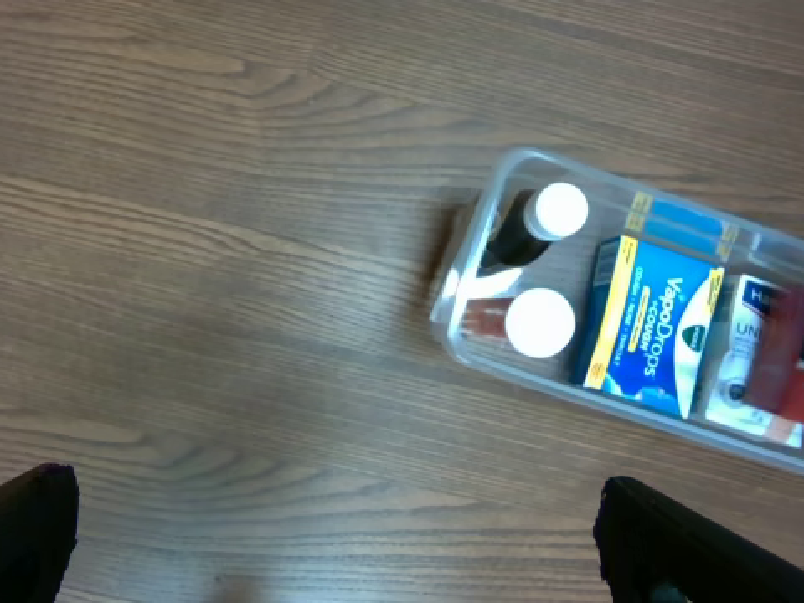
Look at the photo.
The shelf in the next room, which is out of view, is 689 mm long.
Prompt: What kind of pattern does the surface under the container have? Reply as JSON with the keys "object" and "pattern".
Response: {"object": "surface", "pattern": "wood grain"}

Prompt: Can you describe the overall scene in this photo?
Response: The view looks down on a brown wood-grain surface with a clear plastic container on the right side. The container holds small items, including two white-capped bottles and some boxes. Dark gripper parts show at the bottom left and bottom right.

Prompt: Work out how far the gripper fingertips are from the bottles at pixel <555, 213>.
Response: The bottles at pixel <555, 213> is 24.8cm away.

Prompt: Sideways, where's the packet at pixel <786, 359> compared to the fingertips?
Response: From here, 29.8cm right.

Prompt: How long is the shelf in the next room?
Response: The shelf in the next room is 689 mm long.

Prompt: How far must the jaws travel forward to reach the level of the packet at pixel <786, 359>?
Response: Roughly 23.3cm ahead of the tips.

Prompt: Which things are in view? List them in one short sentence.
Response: In view are a wood-grain surface, a clear container, two white-capped bottles, a blue VapoDrops box, a mostly white package, a dark red item and two black gripper fingers.

